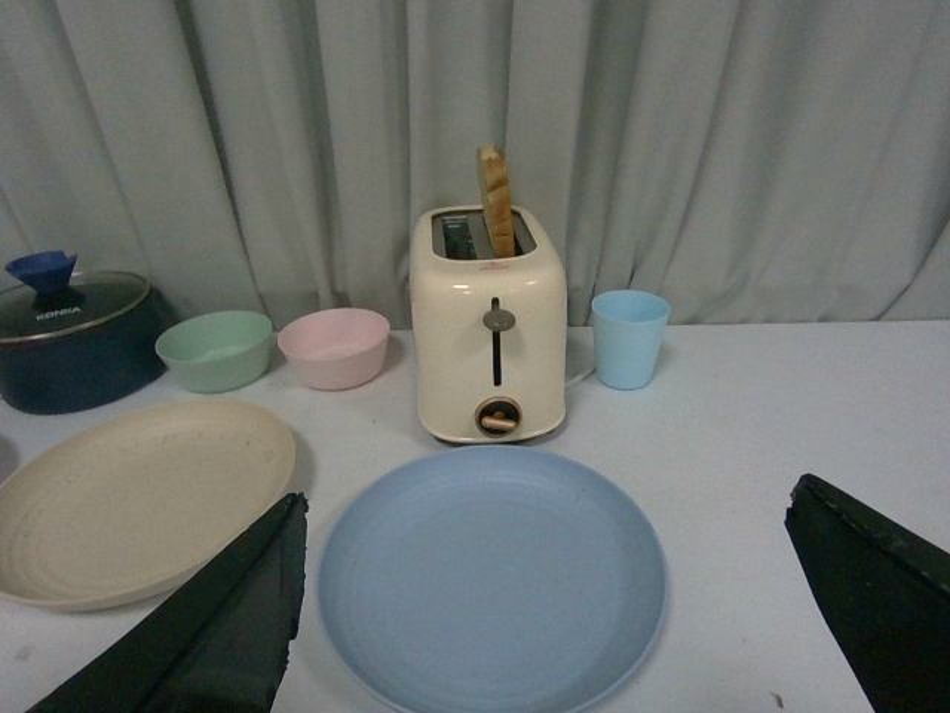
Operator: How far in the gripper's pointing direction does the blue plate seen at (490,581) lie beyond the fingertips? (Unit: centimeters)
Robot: Estimated 19.1 cm.
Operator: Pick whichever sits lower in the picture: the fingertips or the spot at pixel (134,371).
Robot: The fingertips are lower in the picture.
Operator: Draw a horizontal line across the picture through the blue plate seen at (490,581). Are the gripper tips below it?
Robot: No.
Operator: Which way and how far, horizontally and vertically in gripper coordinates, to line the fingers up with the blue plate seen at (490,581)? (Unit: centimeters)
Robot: It's 0.1 cm to the right and 25.1 cm down in the gripper's frame.
